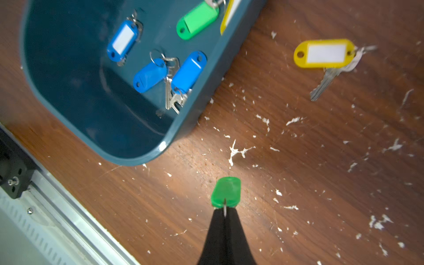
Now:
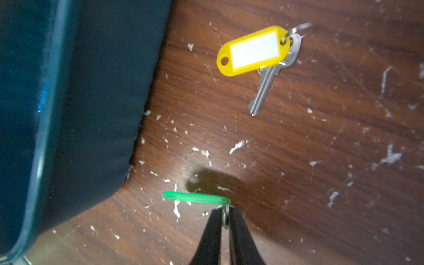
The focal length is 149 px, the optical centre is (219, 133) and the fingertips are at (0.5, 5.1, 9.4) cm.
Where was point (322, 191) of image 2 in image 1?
[347, 161]
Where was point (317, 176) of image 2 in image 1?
[346, 151]
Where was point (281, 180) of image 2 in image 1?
[320, 150]
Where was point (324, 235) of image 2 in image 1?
[339, 190]
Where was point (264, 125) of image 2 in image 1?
[318, 109]
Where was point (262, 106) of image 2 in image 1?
[320, 96]
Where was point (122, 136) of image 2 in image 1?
[209, 93]
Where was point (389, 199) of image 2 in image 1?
[387, 172]
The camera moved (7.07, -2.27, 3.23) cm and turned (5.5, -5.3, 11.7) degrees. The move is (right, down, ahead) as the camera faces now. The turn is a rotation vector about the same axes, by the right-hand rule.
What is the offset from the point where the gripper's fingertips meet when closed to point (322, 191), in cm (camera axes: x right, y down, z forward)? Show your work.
In image 1: (347, 161)
Lens distortion: small
With the camera's turn undone = (347, 161) rotated by (-5.5, 5.3, -11.7) degrees = (380, 148)
Parallax in x = 380 − 322 = 58 px
Pixels from centre = 380 − 219 = 161 px
Depth = (focal length × move right − pixels from centre × move ahead) / parallax = (149 × 7.07 − 161 × 3.23) / 58 = (1053.43 − 520.03) / 58 = 533.4 / 58 = 9.2 cm
Right of the camera ≈ 6.4 cm
Down from the camera ≈ 3.3 cm
Offset = (right, down, depth) − fingertips = (6.4, 3.3, 9.2) − (0.5, 5.1, 9.4) = (5.9, -1.8, -0.2) cm
Is that point where the fingertips would close? no
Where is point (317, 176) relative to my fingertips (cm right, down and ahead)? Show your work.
In image 1: (346, 151)
Lens distortion: small
With the camera's turn undone = (346, 151) rotated by (-5.5, 5.3, -11.7) degrees = (376, 137)
Parallax in x = 376 − 317 = 59 px
Pixels from centre = 376 − 219 = 157 px
Depth = (focal length × move right − pixels from centre × move ahead) / parallax = (149 × 7.07 − 157 × 3.23) / 59 = (1053.43 − 507.11) / 59 = 546.32 / 59 = 9.3 cm
Right of the camera ≈ 6.2 cm
Down from the camera ≈ 2.5 cm
Offset = (right, down, depth) − fingertips = (6.2, 2.5, 9.3) − (0.5, 5.1, 9.4) = (5.7, -2.6, -0.1) cm
Is that point where the fingertips would close? no
